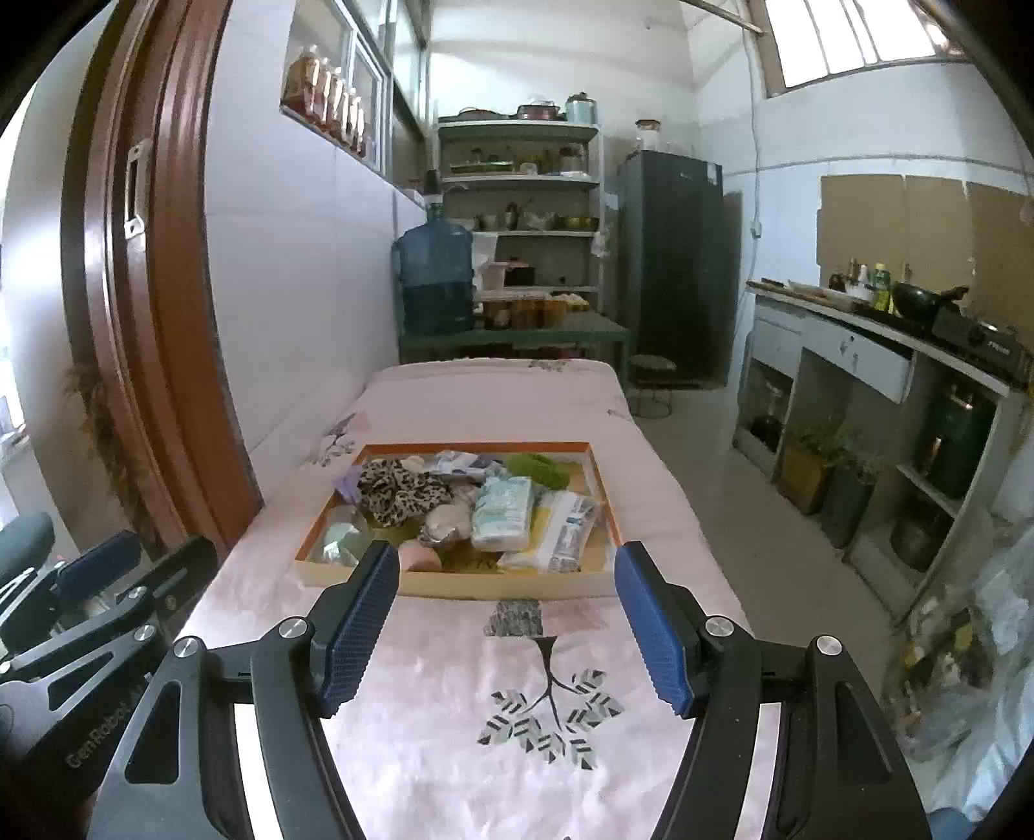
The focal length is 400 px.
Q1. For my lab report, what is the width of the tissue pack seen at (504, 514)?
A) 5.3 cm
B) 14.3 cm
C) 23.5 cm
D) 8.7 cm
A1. A

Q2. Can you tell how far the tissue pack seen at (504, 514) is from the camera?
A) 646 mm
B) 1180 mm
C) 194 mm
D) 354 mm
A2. D

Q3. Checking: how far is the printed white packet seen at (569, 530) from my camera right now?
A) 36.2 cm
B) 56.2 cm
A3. A

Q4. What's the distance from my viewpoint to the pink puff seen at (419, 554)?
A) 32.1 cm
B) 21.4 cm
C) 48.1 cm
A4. A

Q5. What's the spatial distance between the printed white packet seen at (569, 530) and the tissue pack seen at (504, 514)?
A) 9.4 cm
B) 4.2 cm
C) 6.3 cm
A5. C

